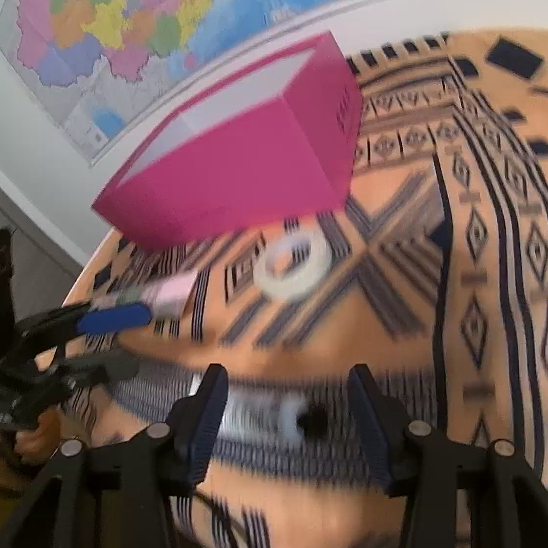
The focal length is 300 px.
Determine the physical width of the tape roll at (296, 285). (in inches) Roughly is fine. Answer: 2
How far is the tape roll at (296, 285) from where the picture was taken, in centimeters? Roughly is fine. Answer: 20
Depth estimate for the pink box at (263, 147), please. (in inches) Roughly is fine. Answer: 8
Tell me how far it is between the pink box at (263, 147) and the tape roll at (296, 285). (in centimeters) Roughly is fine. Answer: 10
